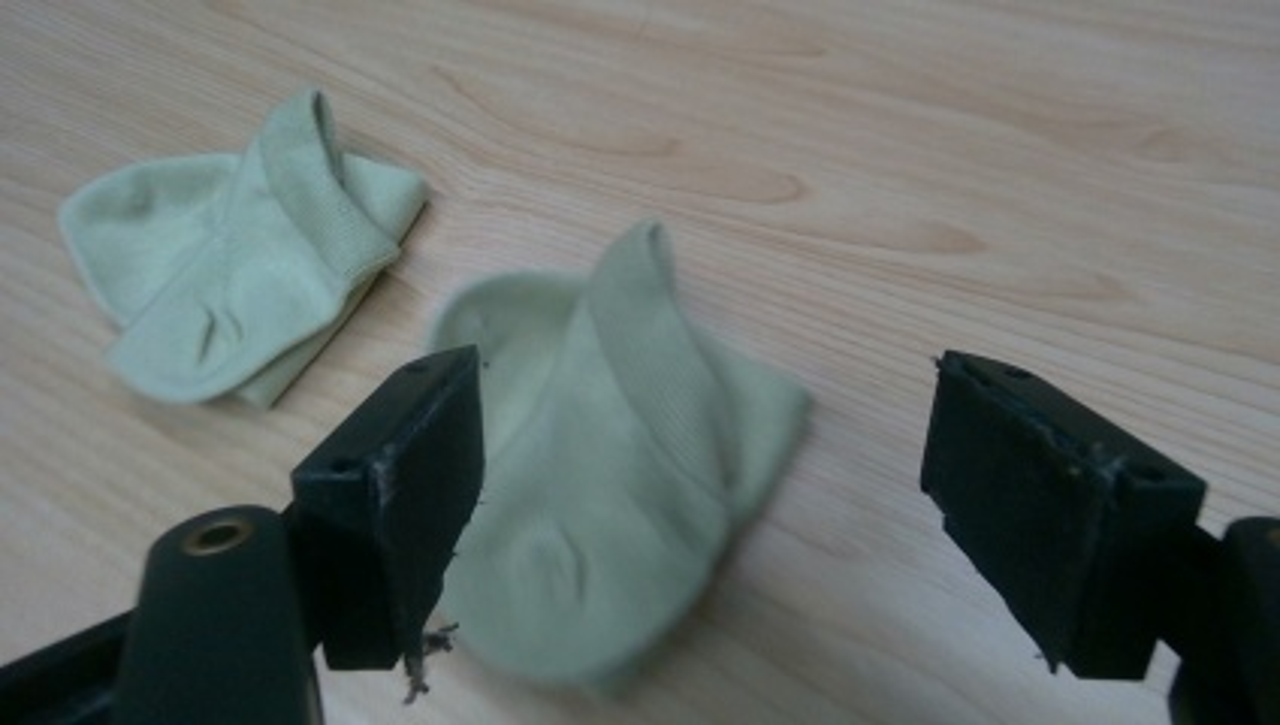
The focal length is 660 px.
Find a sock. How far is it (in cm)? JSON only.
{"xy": [641, 427], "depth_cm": 13.5}
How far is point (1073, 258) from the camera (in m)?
0.175
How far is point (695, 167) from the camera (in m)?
0.201
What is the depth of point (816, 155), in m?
0.200
